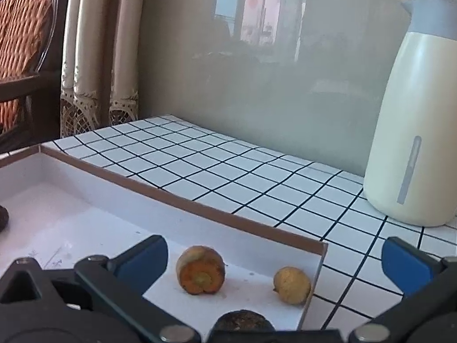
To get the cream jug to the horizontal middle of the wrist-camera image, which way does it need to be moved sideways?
left
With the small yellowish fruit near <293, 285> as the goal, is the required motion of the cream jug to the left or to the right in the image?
left
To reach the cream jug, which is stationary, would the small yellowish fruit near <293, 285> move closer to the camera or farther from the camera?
farther
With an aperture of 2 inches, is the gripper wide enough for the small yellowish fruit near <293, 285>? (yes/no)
Yes
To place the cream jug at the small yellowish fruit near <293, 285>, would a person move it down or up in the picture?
down
